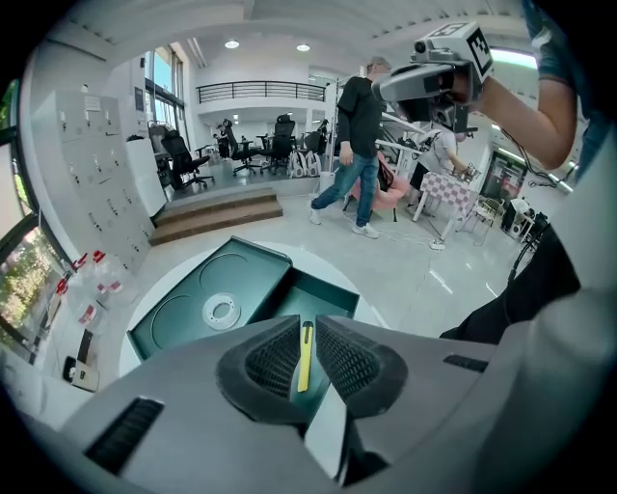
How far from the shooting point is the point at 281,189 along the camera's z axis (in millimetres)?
2653

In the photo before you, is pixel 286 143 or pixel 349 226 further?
pixel 286 143

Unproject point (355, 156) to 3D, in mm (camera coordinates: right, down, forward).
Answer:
(486, -901, 1327)

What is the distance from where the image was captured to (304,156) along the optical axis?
8.465 ft

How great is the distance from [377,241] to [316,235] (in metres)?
0.75

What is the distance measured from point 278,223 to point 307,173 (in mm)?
1395

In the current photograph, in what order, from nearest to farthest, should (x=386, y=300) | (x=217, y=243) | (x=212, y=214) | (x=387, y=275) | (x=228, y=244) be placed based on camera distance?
1. (x=228, y=244)
2. (x=386, y=300)
3. (x=387, y=275)
4. (x=217, y=243)
5. (x=212, y=214)

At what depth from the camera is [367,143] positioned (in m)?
1.21

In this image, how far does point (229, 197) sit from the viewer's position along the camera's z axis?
218.4 cm

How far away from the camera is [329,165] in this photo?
9.115 feet

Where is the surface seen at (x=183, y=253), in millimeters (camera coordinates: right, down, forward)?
(-1479, 104, 1431)

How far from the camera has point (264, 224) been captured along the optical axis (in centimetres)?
193.9

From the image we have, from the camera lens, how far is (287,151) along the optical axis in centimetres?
291.7

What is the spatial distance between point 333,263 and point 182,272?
1240 millimetres

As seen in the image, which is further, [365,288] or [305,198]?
[305,198]

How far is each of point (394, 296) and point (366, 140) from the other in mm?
1474

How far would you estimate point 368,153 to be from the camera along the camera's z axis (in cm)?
127.8

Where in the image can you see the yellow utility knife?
[306, 354]
